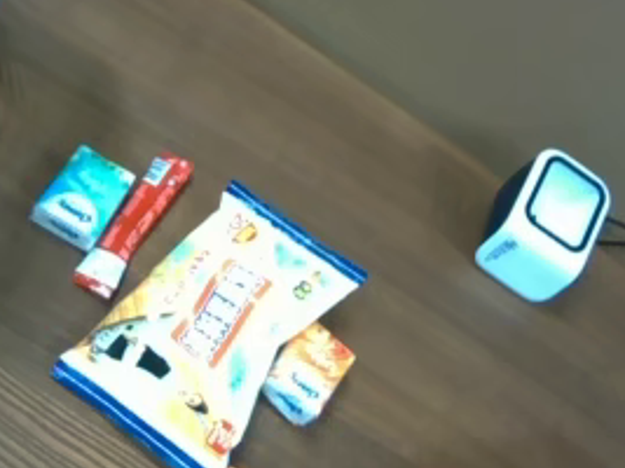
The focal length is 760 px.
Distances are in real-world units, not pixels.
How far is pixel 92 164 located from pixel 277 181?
0.620 feet

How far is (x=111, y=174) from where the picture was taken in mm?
581

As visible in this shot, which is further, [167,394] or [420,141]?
[420,141]

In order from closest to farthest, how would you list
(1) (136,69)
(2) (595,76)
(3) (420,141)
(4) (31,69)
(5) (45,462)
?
1. (5) (45,462)
2. (4) (31,69)
3. (1) (136,69)
4. (2) (595,76)
5. (3) (420,141)

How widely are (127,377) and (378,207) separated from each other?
33.6 centimetres

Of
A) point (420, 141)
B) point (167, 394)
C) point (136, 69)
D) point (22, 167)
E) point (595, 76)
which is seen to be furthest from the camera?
point (420, 141)

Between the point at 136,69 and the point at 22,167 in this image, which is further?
the point at 136,69

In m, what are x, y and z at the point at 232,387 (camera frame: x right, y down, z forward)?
(-0.058, 0.109, 0.536)

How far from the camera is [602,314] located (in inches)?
32.97

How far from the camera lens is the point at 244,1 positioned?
825 millimetres

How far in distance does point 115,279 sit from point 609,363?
0.510 meters

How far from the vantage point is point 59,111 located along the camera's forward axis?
0.624 m

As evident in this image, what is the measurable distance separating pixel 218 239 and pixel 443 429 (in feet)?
0.813

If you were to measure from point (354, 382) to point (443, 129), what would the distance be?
352 mm

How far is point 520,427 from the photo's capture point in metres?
0.697

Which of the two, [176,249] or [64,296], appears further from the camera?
[176,249]

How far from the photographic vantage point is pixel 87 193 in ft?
1.843

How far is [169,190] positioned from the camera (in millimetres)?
626

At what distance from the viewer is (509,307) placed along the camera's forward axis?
771 millimetres

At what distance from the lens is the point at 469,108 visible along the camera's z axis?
0.846 meters

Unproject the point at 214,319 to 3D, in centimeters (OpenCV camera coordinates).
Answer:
(-7.4, 6.3, 55.4)

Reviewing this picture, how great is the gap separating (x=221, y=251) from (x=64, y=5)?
0.968 ft

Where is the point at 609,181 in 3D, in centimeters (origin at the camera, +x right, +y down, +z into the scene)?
(30.6, -5.4, 85.5)
